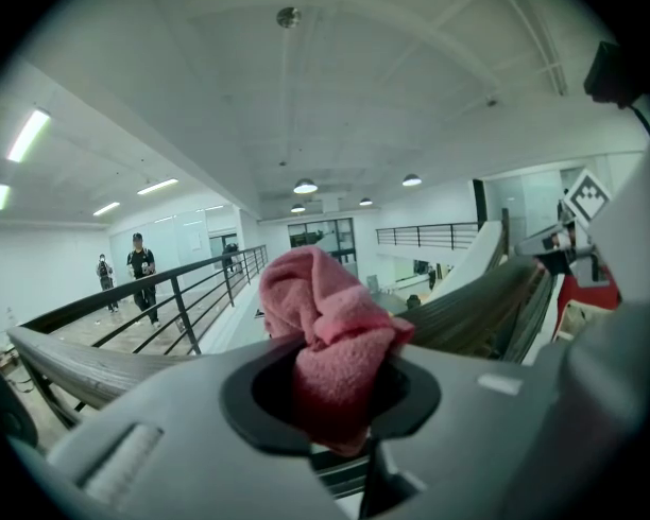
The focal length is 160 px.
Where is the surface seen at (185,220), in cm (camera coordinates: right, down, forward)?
(-400.1, -111.7, 359.1)

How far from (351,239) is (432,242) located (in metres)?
4.335

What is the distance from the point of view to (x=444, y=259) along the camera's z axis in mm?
4568

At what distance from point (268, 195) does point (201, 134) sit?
5.284 metres

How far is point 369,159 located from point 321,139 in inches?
79.68

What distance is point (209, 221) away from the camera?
5.390 meters

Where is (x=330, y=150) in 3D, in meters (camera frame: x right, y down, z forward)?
(0.181, -3.178, 4.034)

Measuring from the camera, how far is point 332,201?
5.919 m

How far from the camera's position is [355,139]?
142.62 inches

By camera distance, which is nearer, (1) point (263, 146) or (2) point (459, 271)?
(2) point (459, 271)

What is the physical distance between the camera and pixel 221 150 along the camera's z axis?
6.556 ft

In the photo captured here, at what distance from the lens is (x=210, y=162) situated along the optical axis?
1691 mm

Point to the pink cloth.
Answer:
[337,340]

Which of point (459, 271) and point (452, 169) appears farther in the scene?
point (452, 169)

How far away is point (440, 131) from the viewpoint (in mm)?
3004

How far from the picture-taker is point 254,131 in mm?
2683

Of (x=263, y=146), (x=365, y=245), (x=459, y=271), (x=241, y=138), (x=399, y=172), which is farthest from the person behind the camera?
(x=365, y=245)

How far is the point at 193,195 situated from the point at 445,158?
769.4cm
